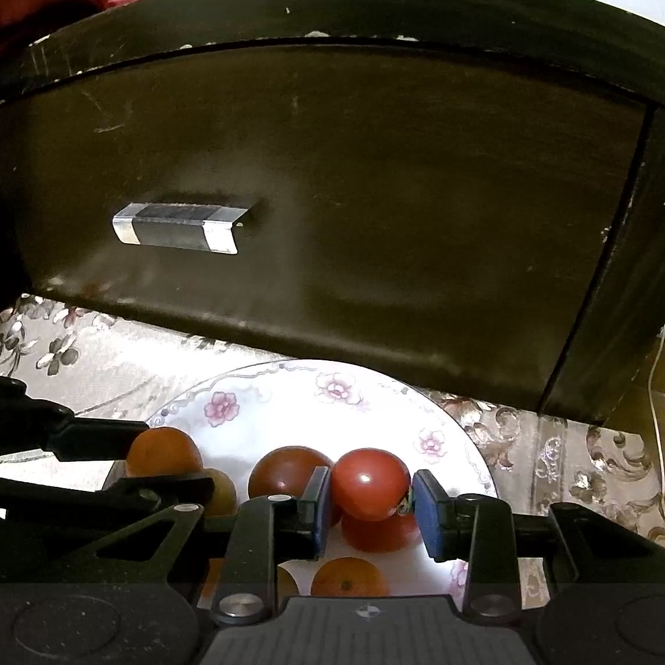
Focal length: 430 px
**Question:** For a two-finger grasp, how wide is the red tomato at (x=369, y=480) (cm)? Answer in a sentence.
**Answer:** Measured across, the red tomato at (x=369, y=480) comes to 2.5 cm.

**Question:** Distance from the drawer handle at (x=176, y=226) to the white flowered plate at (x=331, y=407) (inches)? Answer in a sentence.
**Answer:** The straight-line distance between the white flowered plate at (x=331, y=407) and the drawer handle at (x=176, y=226) is 5.2 in.

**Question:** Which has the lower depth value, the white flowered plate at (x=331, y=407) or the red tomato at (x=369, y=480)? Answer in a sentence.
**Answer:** From the camera's viewpoint, the closer of the white flowered plate at (x=331, y=407) and the red tomato at (x=369, y=480) is the red tomato.

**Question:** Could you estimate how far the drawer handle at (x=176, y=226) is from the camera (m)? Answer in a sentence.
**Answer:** In camera coordinates, the drawer handle at (x=176, y=226) has a depth of 0.209 m.

